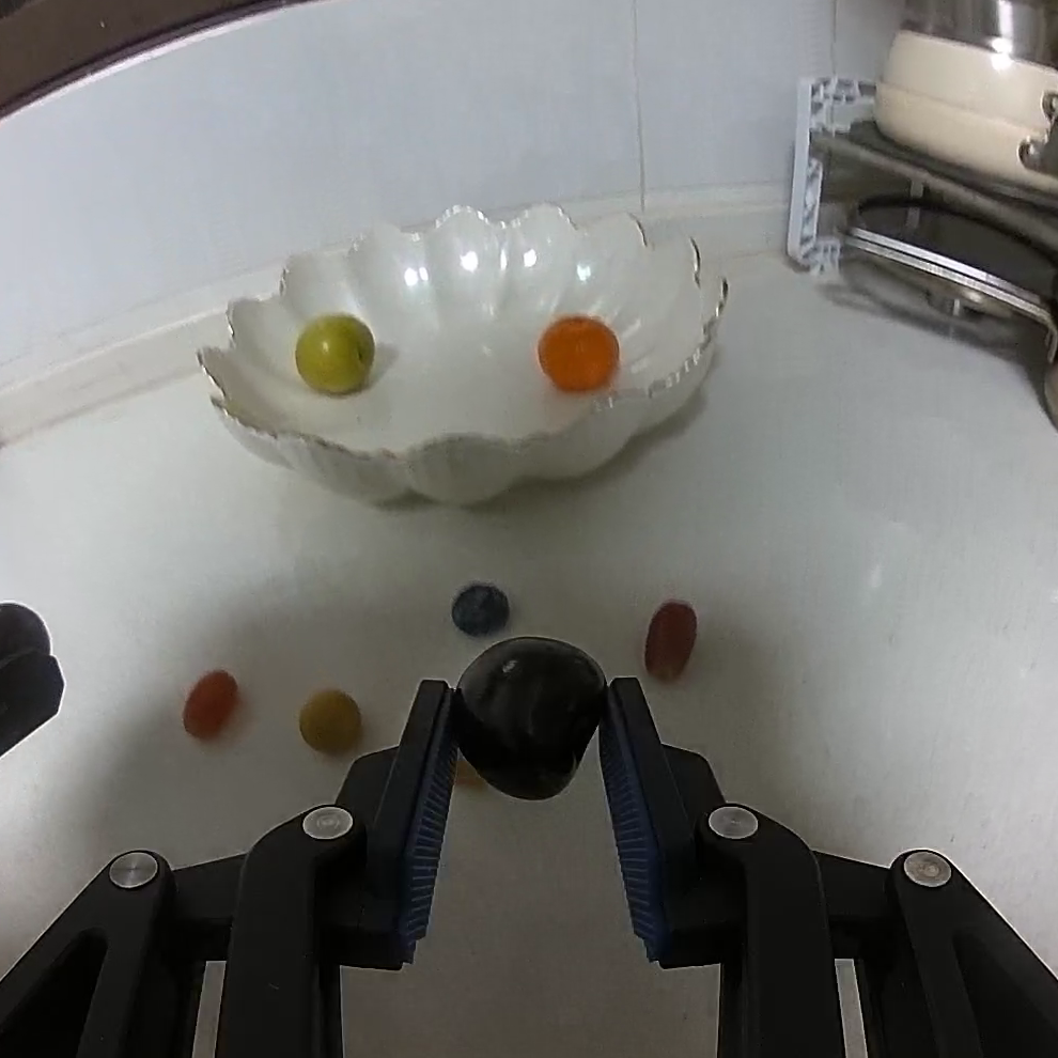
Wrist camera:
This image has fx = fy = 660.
- Find the true width of the orange fruit near (580, 347). No need to be exact.
- around 4 cm
- Depth estimate for the green fruit near (337, 347), please. No need to be exact.
- around 36 cm
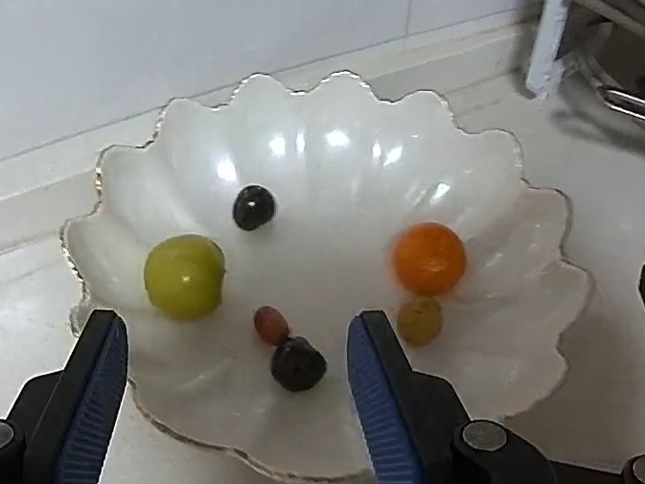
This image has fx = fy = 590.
- Find the true width of the green-yellow fruit near (182, 274). No need to be exact.
- around 4 cm
- Depth estimate for the white scalloped shell-shaped bowl near (352, 166), please. No need to be exact.
- around 41 cm
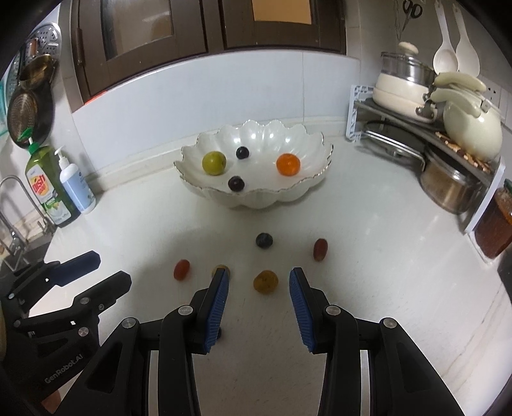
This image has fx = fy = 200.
- Find the true width of the brownish-yellow round fruit near (265, 282). No need to be exact.
- around 3 cm
- Depth estimate for the white scalloped bowl near (267, 142), please. No need to be exact.
- around 43 cm
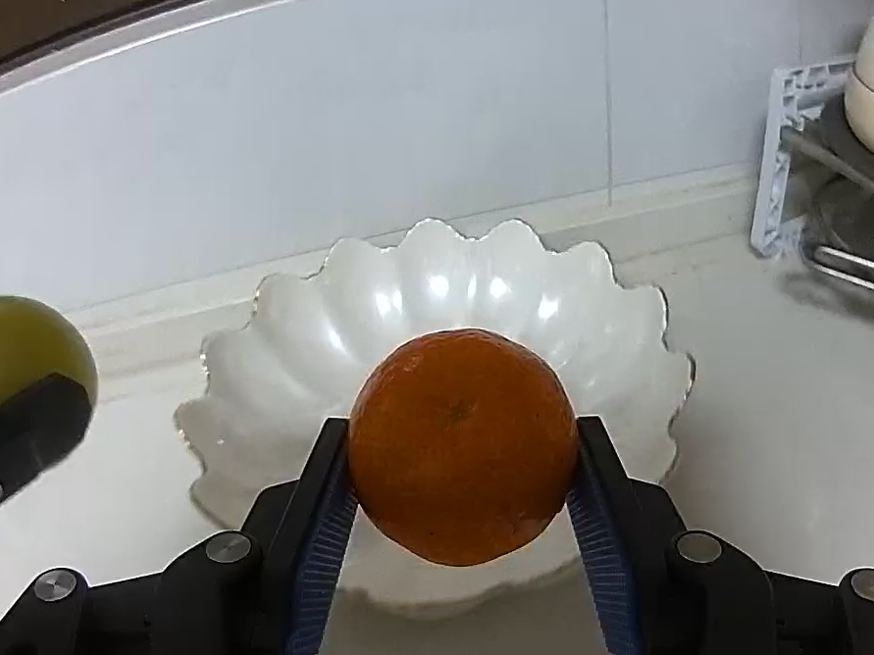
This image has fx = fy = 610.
- Find the true width of the dimpled orange near (461, 426). No need to be exact.
- around 4 cm
- Depth estimate for the dimpled orange near (461, 426), please. No need to be exact.
- around 10 cm
